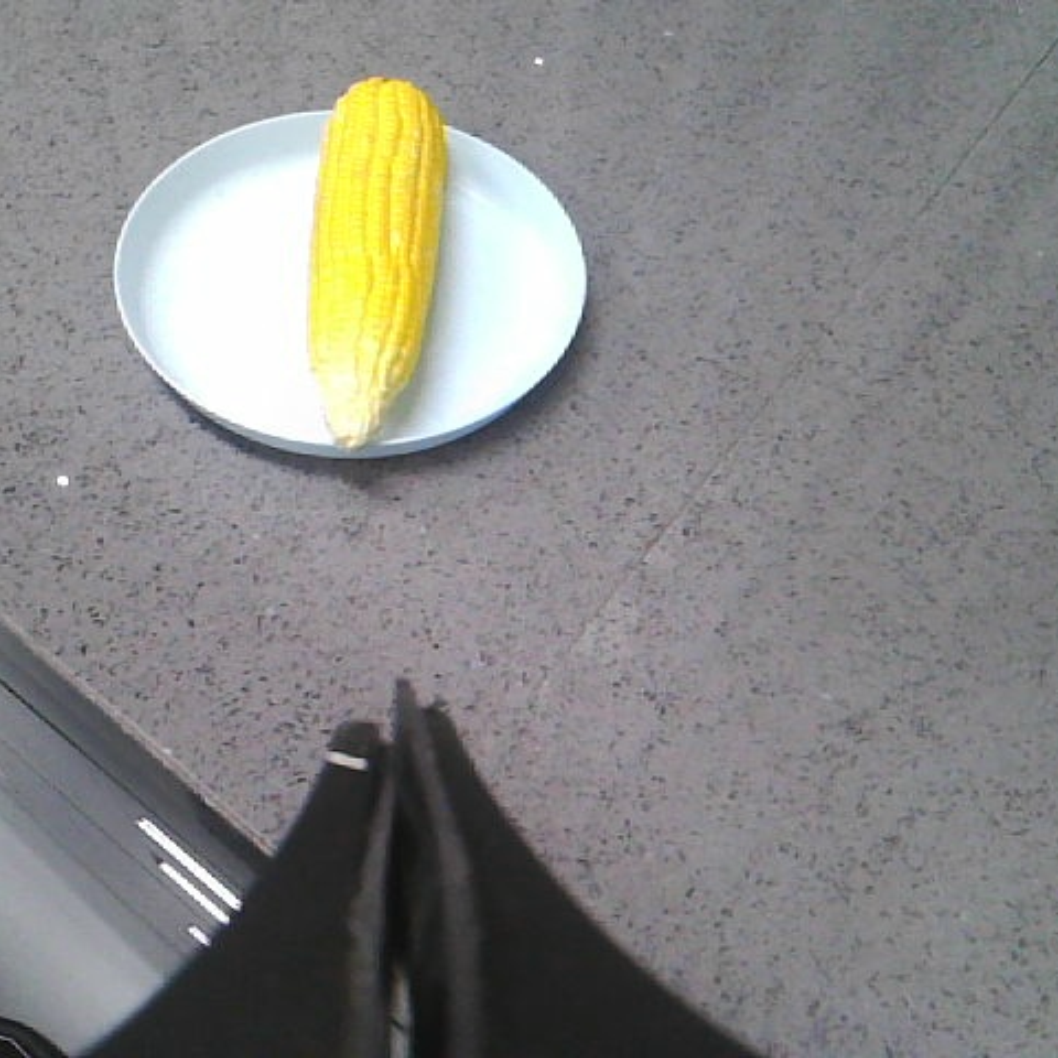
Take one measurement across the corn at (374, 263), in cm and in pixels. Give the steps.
Actual span: about 4.5 cm
Edge pixels: (312, 257), (434, 269)
Span in the image = sqrt((434 - 312)^2 + (269 - 257)^2) = 123 px
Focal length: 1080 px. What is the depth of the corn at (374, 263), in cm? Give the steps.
Depth = focal length * actual span / span in the image = 1080 * 4.5 / 123 = 39.5 cm
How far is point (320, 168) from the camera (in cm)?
43.3
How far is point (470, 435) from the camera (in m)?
0.404
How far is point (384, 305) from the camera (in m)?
0.377
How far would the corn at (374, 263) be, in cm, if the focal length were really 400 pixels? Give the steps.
Depth = focal length * actual span / span in the image = 400 * 4.5 / 123 = 14.6 cm
